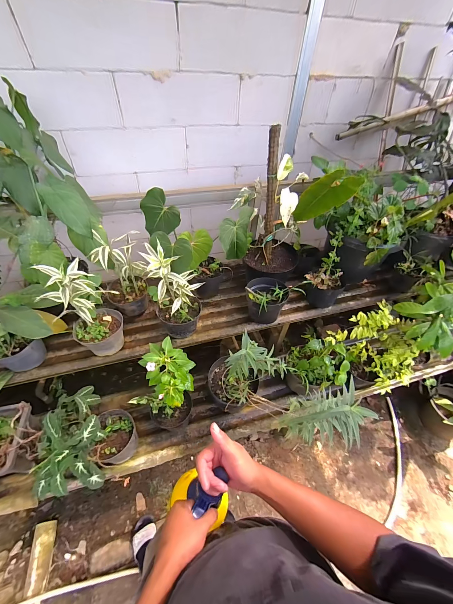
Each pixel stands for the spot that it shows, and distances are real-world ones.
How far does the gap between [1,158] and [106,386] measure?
56.63 inches

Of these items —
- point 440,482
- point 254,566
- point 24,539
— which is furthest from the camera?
point 440,482

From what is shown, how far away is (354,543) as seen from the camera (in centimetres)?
32.9

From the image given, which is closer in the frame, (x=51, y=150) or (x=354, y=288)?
(x=51, y=150)

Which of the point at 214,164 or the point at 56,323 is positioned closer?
the point at 56,323

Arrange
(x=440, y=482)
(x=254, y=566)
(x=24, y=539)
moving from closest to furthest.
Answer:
(x=254, y=566), (x=24, y=539), (x=440, y=482)

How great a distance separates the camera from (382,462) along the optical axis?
4.324 ft

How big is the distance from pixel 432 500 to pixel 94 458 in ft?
5.486

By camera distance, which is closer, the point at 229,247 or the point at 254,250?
the point at 229,247

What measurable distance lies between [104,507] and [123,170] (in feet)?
6.012

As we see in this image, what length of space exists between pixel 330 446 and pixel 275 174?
4.800ft

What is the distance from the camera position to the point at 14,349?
881mm

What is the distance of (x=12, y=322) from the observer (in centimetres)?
81.8

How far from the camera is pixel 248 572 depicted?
261 millimetres

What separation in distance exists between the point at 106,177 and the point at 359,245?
1.370 metres

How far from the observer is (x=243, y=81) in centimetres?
131.5

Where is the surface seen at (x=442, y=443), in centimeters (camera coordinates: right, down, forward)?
(125.8, 83.1, 136.0)

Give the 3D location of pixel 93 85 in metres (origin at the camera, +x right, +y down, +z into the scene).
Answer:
(-0.599, -0.968, 1.158)

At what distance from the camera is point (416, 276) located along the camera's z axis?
121.9cm

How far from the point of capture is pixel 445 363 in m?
1.310

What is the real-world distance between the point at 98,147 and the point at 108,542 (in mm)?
1967

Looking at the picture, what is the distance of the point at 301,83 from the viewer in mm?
1402

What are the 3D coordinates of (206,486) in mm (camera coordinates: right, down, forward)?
(-33, 298, 366)
